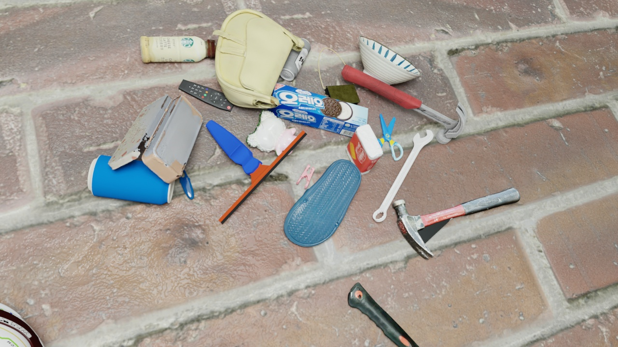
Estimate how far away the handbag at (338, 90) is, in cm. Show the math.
Endpoints: (325, 47), (346, 102)
Physical size ≈ 14.5 cm
Apparent size = sqrt((346 - 325)^2 + (102 - 47)^2) = 59 px
Focal length ≈ 440 px
Distance = focal length * physical size / apparent size = 440 * 14.5 / 59 = 108.1 cm
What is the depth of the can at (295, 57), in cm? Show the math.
Endpoints: (306, 39), (284, 80)
Physical size ≈ 11.1 cm
Apparent size = sqrt((306 - 284)^2 + (80 - 39)^2) = 47 px
Distance = focal length * physical size / apparent size = 440 * 11.1 / 47 = 103.9 cm
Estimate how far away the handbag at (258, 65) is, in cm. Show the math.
Endpoints: (254, 9), (254, 108)
Physical size ≈ 21.8 cm
Apparent size = 108 - 9 = 99 px
Distance = focal length * physical size / apparent size = 440 * 21.8 / 99 = 96.9 cm
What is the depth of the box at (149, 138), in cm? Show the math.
Endpoints: (182, 94), (152, 172)
Physical size ≈ 16.2 cm
Apparent size = sqrt((182 - 152)^2 + (172 - 94)^2) = 84 px
Distance = focal length * physical size / apparent size = 440 * 16.2 / 84 = 84.9 cm
